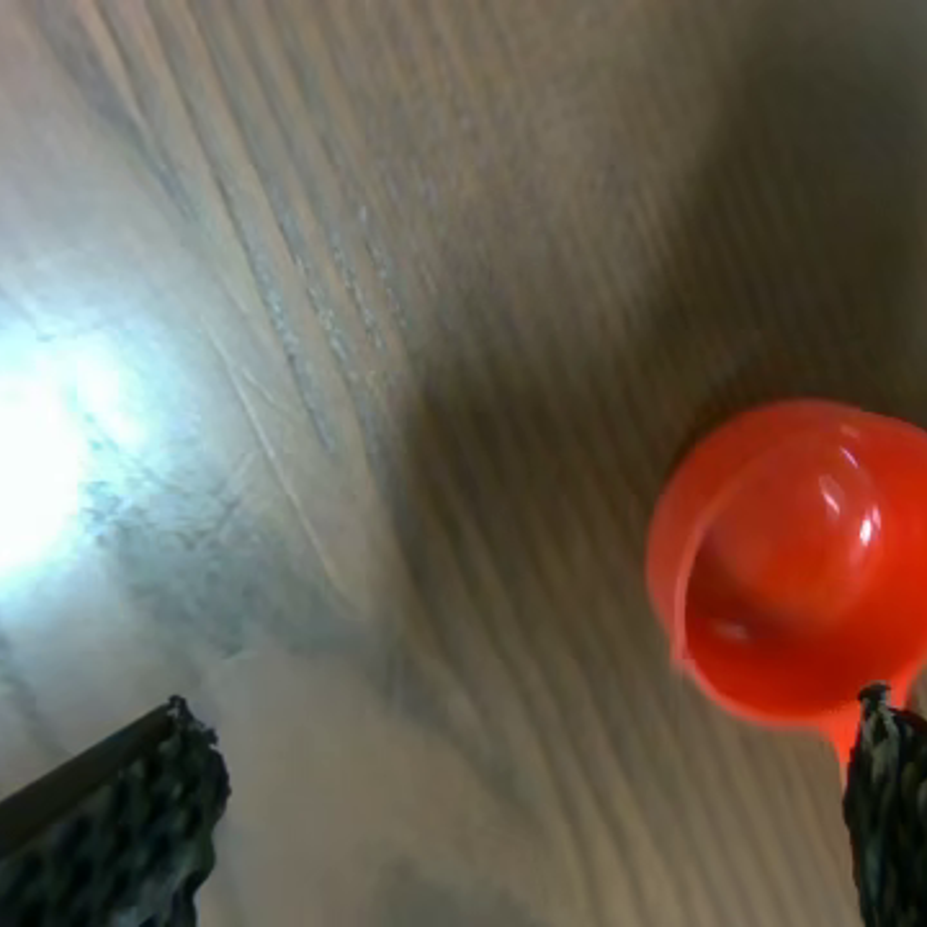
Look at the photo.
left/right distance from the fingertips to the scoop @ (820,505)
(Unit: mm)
right: 62

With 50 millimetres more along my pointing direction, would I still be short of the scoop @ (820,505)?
yes

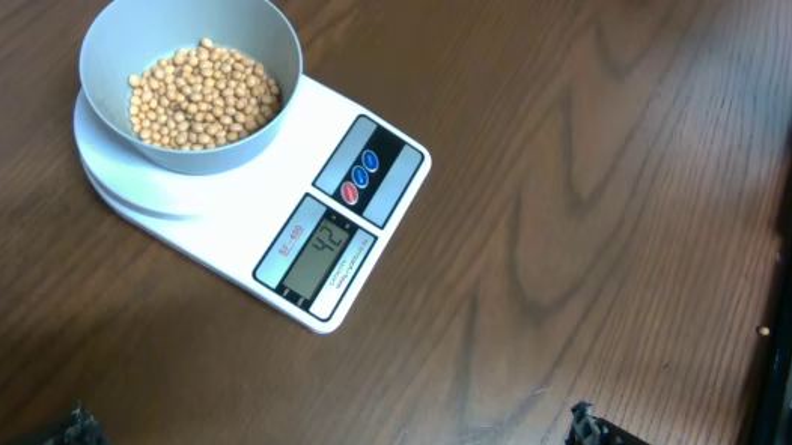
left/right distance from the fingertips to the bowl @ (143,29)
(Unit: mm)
left: 119

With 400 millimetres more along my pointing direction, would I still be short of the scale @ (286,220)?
no

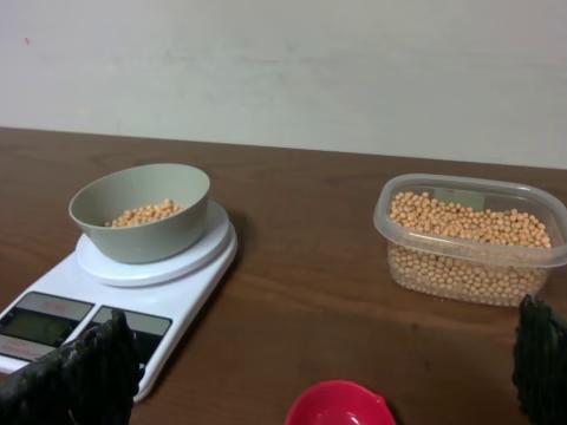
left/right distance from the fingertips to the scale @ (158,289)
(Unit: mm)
left: 135

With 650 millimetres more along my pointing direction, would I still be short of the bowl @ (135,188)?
no

